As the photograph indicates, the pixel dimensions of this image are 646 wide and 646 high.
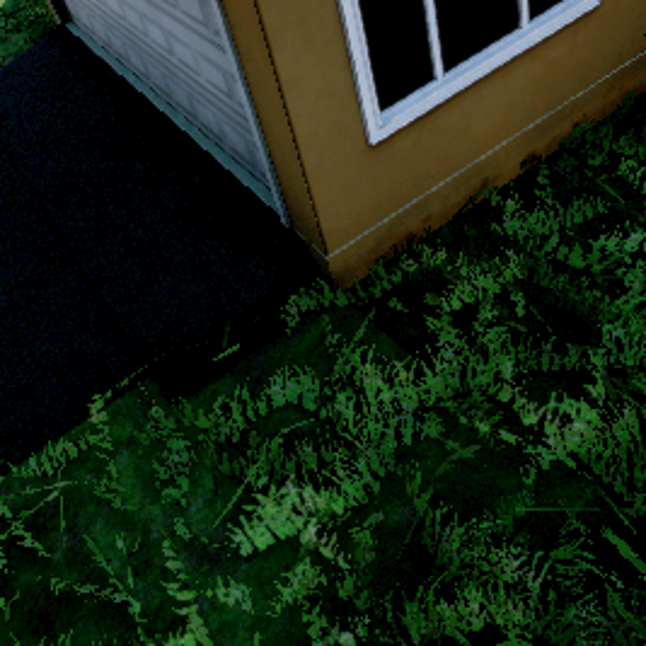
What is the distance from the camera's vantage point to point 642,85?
644 centimetres

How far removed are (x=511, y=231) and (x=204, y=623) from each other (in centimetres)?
320

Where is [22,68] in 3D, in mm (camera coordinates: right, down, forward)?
(-3575, -3012, 8463)

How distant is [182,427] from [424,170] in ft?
7.89

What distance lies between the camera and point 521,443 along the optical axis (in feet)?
16.1

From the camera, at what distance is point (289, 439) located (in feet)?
16.8

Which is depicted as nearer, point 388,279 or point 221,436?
point 221,436

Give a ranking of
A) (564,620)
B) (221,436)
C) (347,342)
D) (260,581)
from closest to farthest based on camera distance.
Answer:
(564,620)
(260,581)
(221,436)
(347,342)

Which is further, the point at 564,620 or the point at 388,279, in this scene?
the point at 388,279

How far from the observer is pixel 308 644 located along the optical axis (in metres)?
4.45

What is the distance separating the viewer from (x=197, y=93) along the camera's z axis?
6.09m

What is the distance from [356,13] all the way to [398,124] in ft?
3.03

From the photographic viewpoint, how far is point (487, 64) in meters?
5.22

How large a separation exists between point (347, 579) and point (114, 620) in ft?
4.43

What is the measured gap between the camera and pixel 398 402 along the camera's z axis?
203 inches

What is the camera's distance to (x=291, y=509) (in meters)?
4.78

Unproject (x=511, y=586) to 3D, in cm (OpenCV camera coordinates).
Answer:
(82, 117, 423)

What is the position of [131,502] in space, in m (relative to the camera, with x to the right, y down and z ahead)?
(-1.23, 1.09, 5.05)

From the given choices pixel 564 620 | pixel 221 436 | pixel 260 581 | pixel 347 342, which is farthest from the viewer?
pixel 347 342

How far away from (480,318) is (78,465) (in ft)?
9.19

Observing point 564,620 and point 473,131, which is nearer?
point 564,620

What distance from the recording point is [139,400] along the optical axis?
5208 millimetres

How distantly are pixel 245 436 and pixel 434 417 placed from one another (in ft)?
3.86
